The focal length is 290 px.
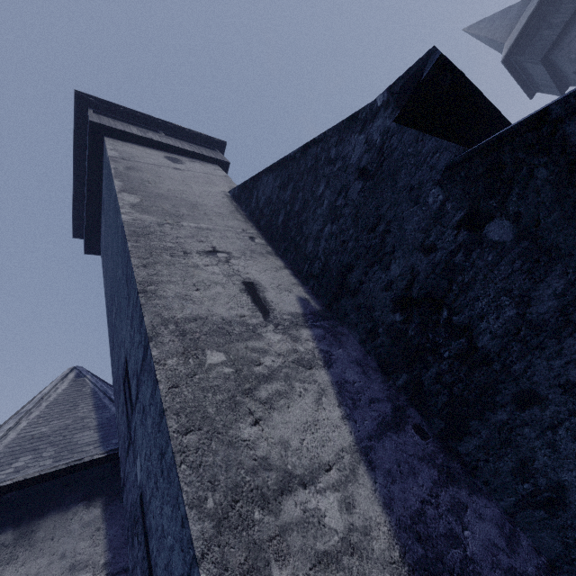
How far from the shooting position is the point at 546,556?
7.38 feet

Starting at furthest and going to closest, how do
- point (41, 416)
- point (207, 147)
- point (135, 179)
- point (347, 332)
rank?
point (207, 147) > point (41, 416) > point (135, 179) > point (347, 332)

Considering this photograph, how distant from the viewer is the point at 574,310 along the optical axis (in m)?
2.10

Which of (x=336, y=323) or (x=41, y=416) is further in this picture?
(x=41, y=416)

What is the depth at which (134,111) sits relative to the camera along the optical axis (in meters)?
8.59

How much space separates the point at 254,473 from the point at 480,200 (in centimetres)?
285

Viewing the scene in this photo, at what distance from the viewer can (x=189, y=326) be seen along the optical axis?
2.94m

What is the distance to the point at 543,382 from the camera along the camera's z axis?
7.38ft

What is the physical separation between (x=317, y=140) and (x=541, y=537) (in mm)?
4950

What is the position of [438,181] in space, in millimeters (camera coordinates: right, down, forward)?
(1511, -1069, 2887)

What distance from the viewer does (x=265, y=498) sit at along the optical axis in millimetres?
1905

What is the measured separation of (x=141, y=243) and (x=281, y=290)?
78.9 inches

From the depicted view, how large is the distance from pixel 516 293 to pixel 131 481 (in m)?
4.61

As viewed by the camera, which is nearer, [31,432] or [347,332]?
[347,332]

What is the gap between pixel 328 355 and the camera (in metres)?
3.36

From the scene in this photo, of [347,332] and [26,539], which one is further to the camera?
[26,539]

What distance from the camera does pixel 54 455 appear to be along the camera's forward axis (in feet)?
16.8

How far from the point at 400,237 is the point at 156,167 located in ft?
19.8

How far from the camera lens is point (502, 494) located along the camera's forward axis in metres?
2.48

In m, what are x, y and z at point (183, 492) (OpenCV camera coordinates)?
(-0.64, 1.26, 1.77)

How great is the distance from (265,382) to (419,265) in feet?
6.54

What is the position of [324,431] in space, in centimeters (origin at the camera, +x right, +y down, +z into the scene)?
(31, 124, 248)

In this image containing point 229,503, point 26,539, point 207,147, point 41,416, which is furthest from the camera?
point 207,147
